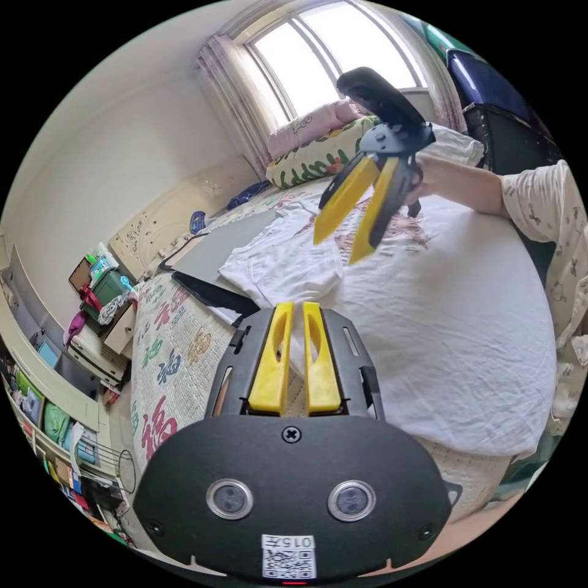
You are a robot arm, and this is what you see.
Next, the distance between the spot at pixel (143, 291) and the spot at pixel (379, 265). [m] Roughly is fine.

2.12

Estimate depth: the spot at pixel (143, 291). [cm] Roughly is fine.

140

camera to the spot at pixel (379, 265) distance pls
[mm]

306

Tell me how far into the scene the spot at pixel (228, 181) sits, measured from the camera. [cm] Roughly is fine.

249

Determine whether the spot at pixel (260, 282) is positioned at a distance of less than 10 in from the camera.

No.

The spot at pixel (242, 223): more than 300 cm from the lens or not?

No.

